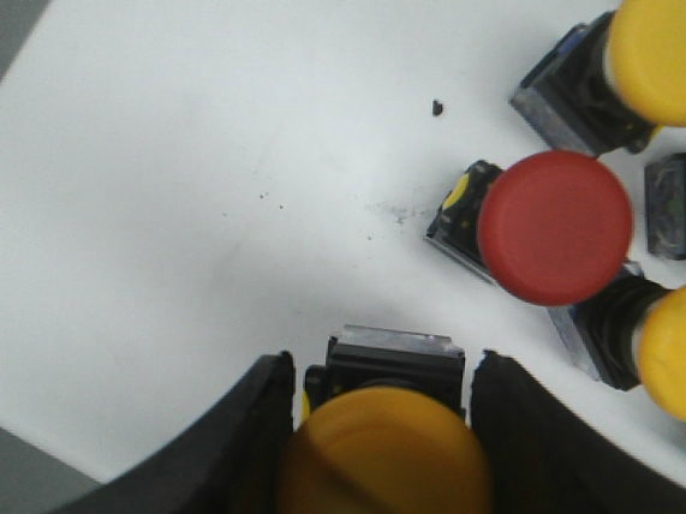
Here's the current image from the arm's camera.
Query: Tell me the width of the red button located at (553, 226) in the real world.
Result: ~3.8 centimeters
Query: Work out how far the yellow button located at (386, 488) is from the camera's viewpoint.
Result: ~9.8 centimeters
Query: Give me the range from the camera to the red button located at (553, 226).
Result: ~14.3 centimeters
